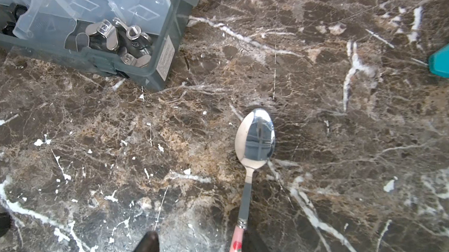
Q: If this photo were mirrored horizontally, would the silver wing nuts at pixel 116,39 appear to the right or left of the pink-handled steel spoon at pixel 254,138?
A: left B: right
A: B: right
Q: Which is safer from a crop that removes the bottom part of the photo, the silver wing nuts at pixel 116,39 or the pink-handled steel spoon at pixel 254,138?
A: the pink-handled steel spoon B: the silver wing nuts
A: B: the silver wing nuts
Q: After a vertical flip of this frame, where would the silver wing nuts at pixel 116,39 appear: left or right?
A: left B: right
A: A: left
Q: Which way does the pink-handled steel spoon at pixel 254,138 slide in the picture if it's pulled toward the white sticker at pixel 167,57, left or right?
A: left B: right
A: A: left
